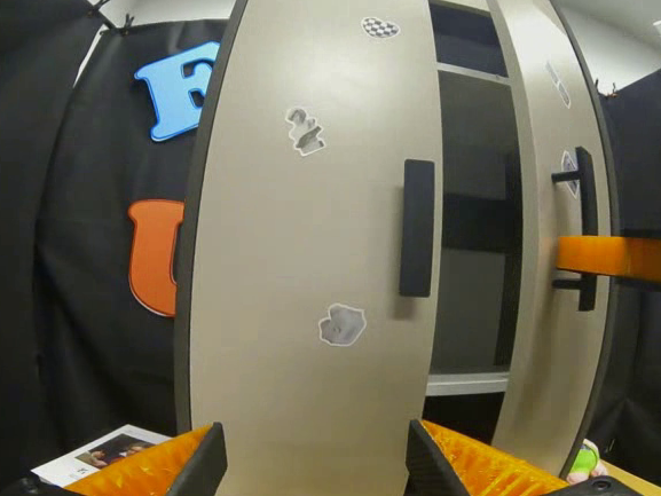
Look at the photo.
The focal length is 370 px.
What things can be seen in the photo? cabinet, door handles, stickers, letters, dark curtains, printed paper, gripper fingers
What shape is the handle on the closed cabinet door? a long upright rectangle
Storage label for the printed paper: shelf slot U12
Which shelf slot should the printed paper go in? The printed paper should go in shelf slot U12.
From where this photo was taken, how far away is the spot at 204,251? Maybe 33 centimeters.
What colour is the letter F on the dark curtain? The letter F is blue.
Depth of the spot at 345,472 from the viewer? I'd estimate 32 centimeters.
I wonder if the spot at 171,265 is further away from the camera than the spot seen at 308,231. Yes
